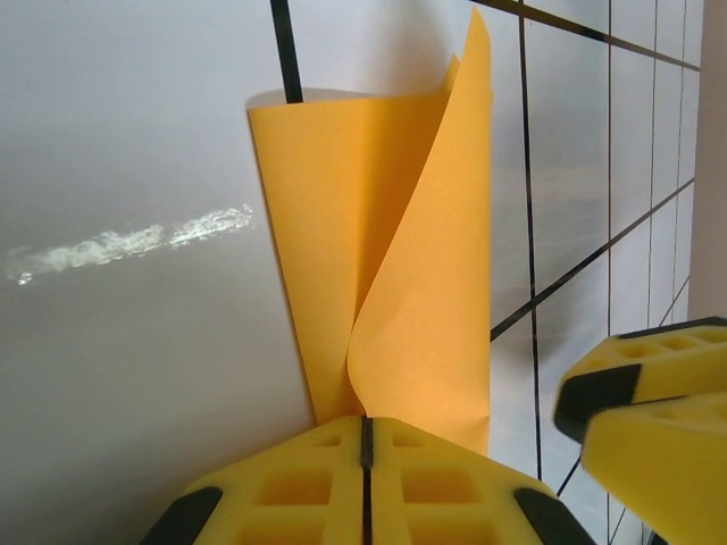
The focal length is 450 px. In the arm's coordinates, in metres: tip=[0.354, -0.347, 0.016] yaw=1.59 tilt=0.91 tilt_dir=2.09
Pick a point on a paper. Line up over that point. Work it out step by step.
Paper: at (377, 182)
Spot straight below the gripper: (346, 430)
Error right in the picture ≈ 0.004 m
Error up in the picture ≈ 0.054 m
Picture right, in the arm's axes = (cos(yaw), sin(yaw)) = (cos(1.59), sin(1.59)) = (-0.019, 1.000)
Picture up, in the arm's axes = (-sin(yaw), cos(yaw)) = (-1.000, -0.019)
Move = error right × picture right + error up × picture up = 0.004 × (-0.019, 1.000) + 0.054 × (-1.000, -0.019) = (-0.054, 0.003) m
Goal = tip + move = (0.354, -0.347) + (-0.054, 0.003) = (0.300, -0.344) m
Length of the move = √((-0.054)² + 0.003²) = 0.054 m
Lined up before moving (within 0.02 m)? 0.054 ≥ 0.02, so no
